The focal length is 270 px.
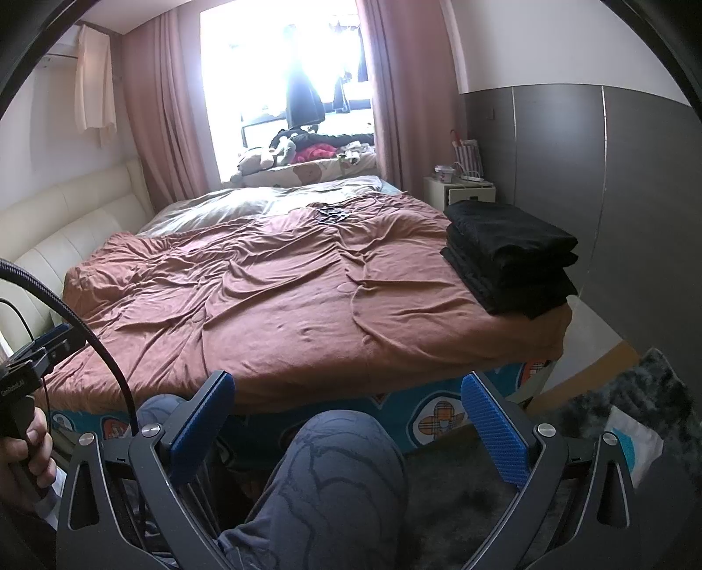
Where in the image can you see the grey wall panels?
(614, 184)

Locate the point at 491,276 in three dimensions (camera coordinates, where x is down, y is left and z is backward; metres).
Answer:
(-0.029, -0.212, -0.374)

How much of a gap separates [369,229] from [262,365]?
1.464 feet

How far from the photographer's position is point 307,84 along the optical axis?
1276mm

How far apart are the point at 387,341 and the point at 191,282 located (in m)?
0.47

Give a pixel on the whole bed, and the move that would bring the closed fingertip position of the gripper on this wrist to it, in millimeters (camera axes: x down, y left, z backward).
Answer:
[443, 421], offset (179, -162, -294)

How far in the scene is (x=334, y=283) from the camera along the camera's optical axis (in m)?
0.48

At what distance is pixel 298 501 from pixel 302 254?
1.712ft

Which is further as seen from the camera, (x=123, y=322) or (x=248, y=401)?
(x=123, y=322)

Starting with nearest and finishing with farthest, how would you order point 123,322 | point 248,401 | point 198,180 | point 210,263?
point 248,401, point 123,322, point 210,263, point 198,180

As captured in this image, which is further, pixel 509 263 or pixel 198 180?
pixel 198 180

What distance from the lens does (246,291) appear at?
0.48m

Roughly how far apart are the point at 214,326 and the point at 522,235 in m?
0.51

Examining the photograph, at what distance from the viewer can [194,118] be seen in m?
1.02

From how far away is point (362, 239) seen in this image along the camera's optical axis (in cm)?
64.4

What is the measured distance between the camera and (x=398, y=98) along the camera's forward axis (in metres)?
1.15

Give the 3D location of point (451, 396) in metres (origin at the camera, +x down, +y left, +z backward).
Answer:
(0.158, -0.161, -0.395)

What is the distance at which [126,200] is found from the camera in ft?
2.97

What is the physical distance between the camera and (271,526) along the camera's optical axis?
15.9 centimetres
